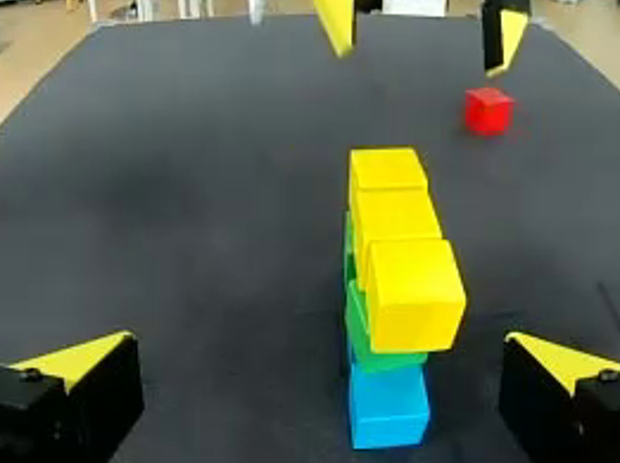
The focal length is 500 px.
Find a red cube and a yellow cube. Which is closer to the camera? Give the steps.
Red cube: at (490, 110), depth ~ 41.7 cm
Yellow cube: at (414, 295), depth ~ 16.1 cm
Compare the depths: 16.1 < 41.7
Closer: yellow cube
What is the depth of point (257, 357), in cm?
23.8
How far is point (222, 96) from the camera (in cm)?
47.8
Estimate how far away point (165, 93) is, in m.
0.48
